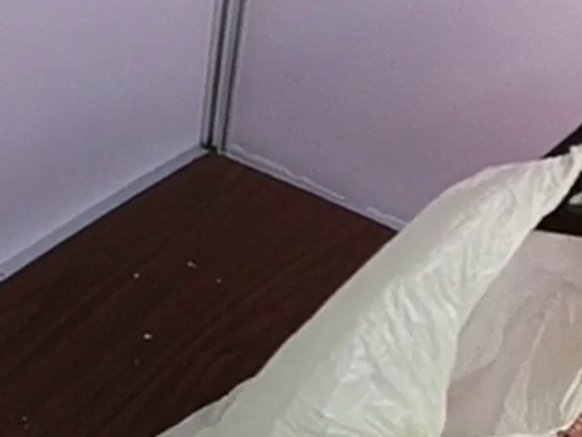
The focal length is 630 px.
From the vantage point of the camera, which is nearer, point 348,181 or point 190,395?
point 190,395

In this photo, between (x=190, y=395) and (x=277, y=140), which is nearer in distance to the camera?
(x=190, y=395)

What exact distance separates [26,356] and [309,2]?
1.708ft

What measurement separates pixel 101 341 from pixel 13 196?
0.598 feet

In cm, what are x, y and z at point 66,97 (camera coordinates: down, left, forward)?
(-12.8, 22.5, 60.4)

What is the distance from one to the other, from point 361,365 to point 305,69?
69.5 centimetres

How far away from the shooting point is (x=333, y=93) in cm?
78.8

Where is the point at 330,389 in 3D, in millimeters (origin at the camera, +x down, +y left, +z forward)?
(36, -9, 130)

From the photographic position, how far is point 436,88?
71.8cm

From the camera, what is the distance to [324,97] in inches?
31.32

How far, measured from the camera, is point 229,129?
2.911ft

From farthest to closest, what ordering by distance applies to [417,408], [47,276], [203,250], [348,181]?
[348,181], [203,250], [47,276], [417,408]

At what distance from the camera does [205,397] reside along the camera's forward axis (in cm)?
49.2

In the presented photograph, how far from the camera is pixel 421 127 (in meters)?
0.751

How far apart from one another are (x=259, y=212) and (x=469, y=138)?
0.867ft

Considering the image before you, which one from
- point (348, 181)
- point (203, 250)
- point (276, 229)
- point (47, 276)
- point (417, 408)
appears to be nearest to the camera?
point (417, 408)

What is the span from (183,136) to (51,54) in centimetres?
28.5

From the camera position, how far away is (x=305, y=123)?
826 mm

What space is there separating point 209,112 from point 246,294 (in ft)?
1.125

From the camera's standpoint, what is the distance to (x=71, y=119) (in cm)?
62.3

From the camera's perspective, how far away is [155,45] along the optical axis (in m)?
0.700

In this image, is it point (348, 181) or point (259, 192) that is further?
point (348, 181)

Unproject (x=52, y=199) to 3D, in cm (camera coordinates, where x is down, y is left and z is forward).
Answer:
(-2.5, 25.3, 64.0)
